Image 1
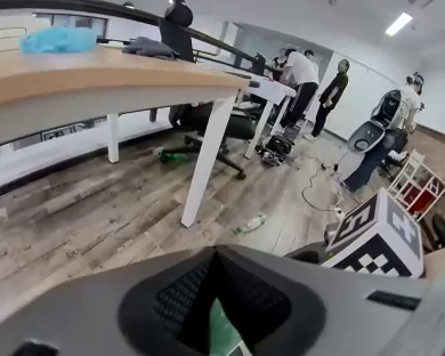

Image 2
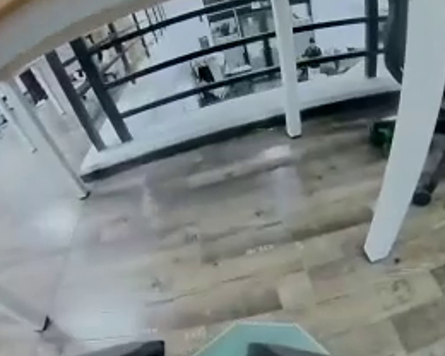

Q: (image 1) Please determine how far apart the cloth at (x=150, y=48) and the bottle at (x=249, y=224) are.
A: The 3D distance between the cloth at (x=150, y=48) and the bottle at (x=249, y=224) comes to 38.0 in.
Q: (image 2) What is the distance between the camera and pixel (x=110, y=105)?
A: From where the picture was taken, pixel (x=110, y=105) is about 47.3 in away.
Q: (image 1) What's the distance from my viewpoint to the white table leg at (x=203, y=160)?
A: The depth of the white table leg at (x=203, y=160) is 25.9 in.
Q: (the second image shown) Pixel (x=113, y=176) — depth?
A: Pixel (x=113, y=176) sits 50.9 in from the camera.
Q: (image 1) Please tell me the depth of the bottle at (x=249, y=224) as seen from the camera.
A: From where the picture was taken, the bottle at (x=249, y=224) is about 39.8 in away.
